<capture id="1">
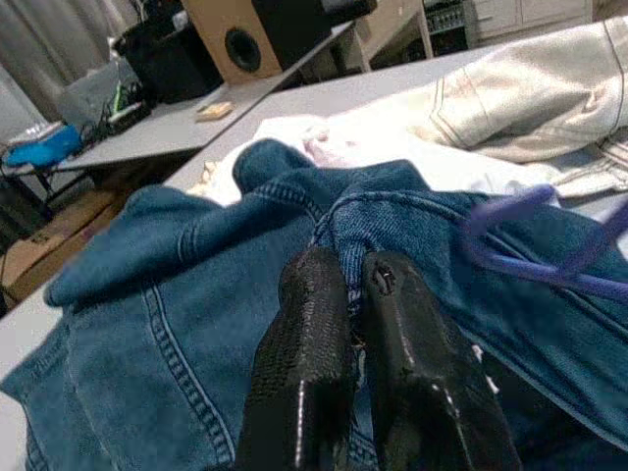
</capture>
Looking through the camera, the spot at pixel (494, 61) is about 13.3 inches away.
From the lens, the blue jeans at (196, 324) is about 7.5 inches away.
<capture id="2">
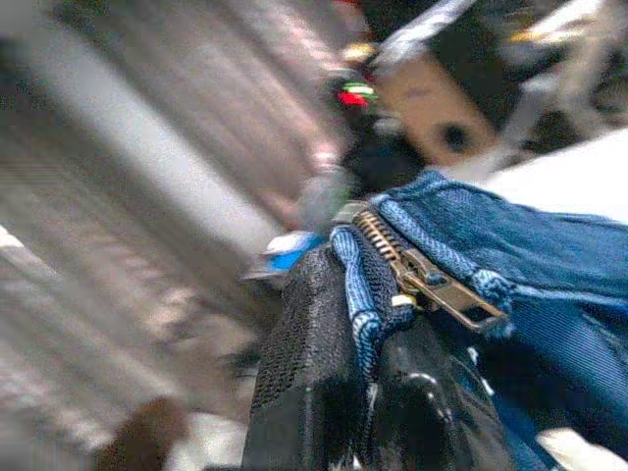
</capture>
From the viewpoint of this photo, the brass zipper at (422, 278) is 2.8 inches away.
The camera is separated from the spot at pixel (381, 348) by 2.5 inches.
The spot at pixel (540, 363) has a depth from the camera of 3.6 inches.
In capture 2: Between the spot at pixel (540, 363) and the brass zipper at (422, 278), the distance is 1.7 inches.
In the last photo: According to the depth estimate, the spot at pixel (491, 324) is 2.6 inches from the camera.
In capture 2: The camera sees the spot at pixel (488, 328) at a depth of 2.7 inches.
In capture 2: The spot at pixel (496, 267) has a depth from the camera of 3.3 inches.
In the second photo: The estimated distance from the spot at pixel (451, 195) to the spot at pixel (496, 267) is 0.9 inches.
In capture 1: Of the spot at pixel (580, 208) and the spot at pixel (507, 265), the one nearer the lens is the spot at pixel (507, 265).
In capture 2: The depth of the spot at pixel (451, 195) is 3.9 inches.
